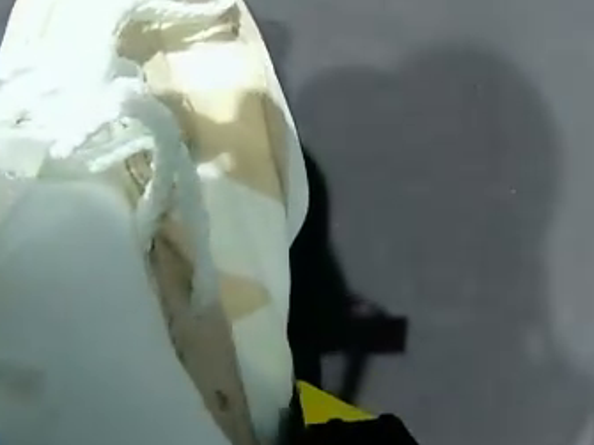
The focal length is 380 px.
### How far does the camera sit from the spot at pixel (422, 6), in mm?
150 mm

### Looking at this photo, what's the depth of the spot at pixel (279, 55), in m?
0.149 m

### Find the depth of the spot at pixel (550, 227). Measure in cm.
15.7 cm

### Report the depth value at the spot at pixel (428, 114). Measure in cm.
15.3 cm

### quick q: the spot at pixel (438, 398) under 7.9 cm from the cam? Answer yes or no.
no

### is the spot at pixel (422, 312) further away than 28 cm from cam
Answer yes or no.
no

